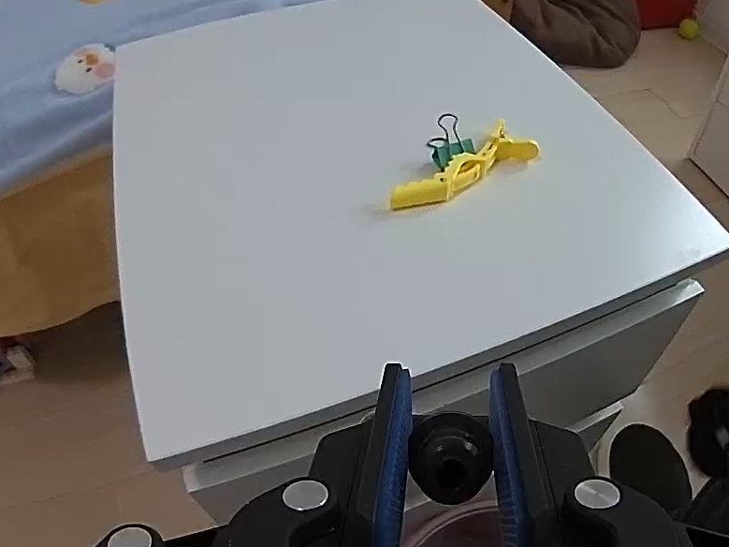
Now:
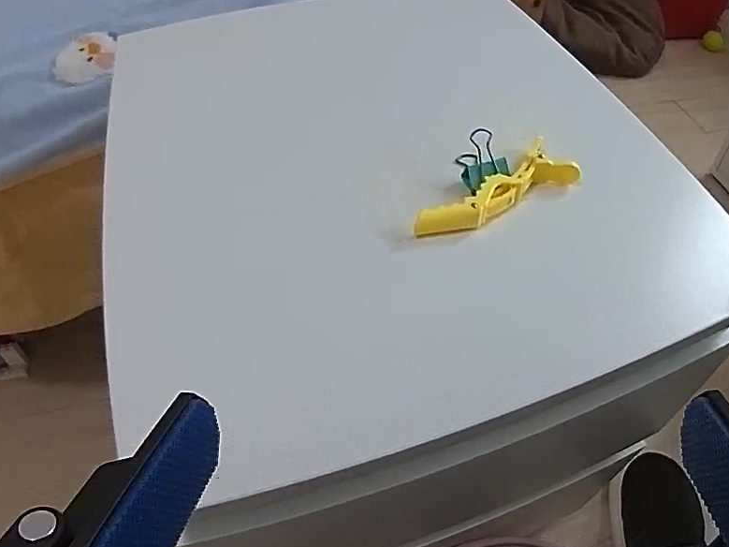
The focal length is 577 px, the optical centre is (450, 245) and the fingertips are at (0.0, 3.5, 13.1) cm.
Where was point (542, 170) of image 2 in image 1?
[504, 149]
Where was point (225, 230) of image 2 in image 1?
[226, 216]
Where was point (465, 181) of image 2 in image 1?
[435, 161]
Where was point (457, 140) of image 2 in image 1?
[427, 126]
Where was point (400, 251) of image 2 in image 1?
[377, 224]
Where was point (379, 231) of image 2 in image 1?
[359, 207]
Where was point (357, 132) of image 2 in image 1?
[339, 124]
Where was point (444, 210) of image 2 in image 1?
[416, 185]
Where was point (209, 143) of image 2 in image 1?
[207, 141]
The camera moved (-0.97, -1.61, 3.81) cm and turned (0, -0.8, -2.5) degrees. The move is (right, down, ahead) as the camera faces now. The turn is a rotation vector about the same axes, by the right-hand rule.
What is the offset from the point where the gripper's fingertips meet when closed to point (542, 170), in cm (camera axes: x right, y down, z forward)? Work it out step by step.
Same point in image 1: (504, 149)
Lens distortion: small
Without the rotation = (504, 149) rotated by (0, 0.8, 2.5) degrees = (516, 151)
Disparity in x = 516 - 542 = -26 px
Pixels from centre = 516 - 450 = 66 px
Depth = (focal length * move right - pixels from centre * move ahead) / disparity = (577 * (-0.97) - 66 * 3.81) / (-26) = (-559.69 - 251.46) / (-26) = -811.15 / (-26) = 31.2 cm
Right of the camera = (x - centre x) * depth / focal length = (542 - 450) * 31.2 / 577 = 5.0 cm
Down from the camera = (y - centre y) * depth / focal length = (170 - 245) * 31.2 / 577 = -4.1 cm
Offset = (right, down, depth) - fingertips = (5.0, -4.1, 31.2) - (0.0, 3.5, 13.1) = (5.0, -7.6, 18.1) cm
Between the fingers? no
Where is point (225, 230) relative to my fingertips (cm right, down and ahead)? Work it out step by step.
Same point in image 1: (226, 216)
Lens distortion: too large to triangulate
Estimated depth ≈ 27.3 cm
Right of the camera ≈ -11.2 cm
Down from the camera ≈ -0.7 cm
Offset = (right, down, depth) - fingertips = (-11.2, -0.7, 27.3) - (0.0, 3.5, 13.1) = (-11.2, -4.2, 14.2) cm
Between the fingers? no
